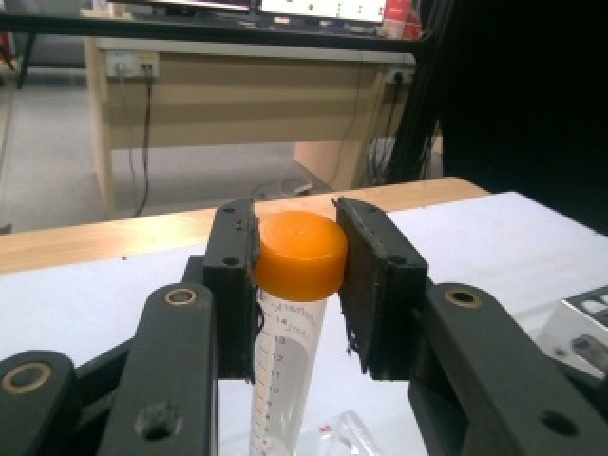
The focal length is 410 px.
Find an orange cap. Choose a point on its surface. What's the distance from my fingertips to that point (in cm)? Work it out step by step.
Where the fingertips would meet: pixel (287, 255), depth ≈ 11.4 cm
Orange cap: pixel (304, 242), depth ≈ 9.3 cm
Ahead = object depth − fingertip depth = 9.3 − 11.4 = -2.1 cm
Right of the fingertips ≈ 0.2 cm
Down from the fingertips ≈ -0.4 cm
Distance = √(ahead² + right² + down²) = √((-2.1)² + 0.2² + (-0.4)²) = 2.1 cm
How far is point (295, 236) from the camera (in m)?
0.10
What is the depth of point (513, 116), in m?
1.23
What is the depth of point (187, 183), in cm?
207.7
